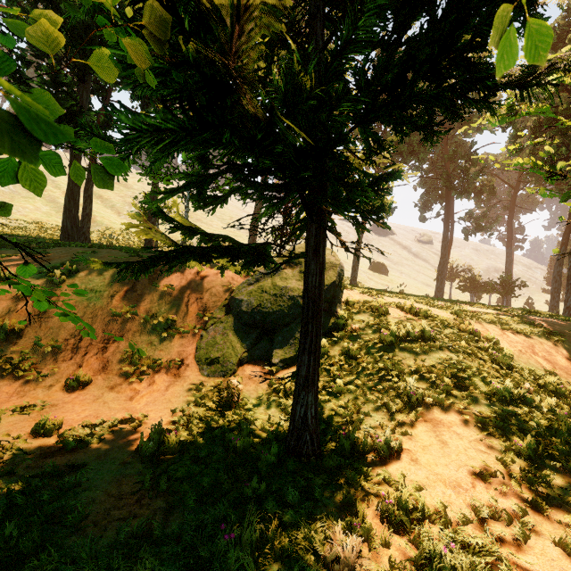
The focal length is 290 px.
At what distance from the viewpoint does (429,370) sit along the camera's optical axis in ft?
25.1

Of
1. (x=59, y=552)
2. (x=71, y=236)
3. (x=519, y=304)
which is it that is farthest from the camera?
(x=519, y=304)

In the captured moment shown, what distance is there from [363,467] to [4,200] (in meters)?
46.1

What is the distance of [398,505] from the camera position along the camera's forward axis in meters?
4.00

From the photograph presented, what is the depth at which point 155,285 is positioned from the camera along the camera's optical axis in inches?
415

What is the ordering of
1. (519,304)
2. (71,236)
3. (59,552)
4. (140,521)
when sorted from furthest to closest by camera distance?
(519,304) > (71,236) > (140,521) > (59,552)

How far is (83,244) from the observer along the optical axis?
50.1 ft

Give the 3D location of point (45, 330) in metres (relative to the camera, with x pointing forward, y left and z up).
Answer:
(8.27, 6.97, -1.31)

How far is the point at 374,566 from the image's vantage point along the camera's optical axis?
10.7 feet

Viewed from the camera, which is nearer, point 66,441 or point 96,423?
point 66,441

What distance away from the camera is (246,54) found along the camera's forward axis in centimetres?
139

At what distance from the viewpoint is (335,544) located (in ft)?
10.7

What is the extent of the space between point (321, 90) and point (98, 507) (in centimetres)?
570

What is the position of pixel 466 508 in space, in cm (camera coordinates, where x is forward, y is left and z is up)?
(417, -264, -326)

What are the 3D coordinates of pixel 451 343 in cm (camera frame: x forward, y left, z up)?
(884, -512, -178)

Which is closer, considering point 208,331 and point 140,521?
point 140,521

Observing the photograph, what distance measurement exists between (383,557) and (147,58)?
497cm

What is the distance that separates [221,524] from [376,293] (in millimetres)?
12121

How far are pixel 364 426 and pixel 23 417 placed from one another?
7254mm

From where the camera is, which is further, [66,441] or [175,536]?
[66,441]

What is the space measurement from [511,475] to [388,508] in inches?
97.7

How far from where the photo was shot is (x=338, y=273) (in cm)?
1052

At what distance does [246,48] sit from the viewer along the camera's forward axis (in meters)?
1.37
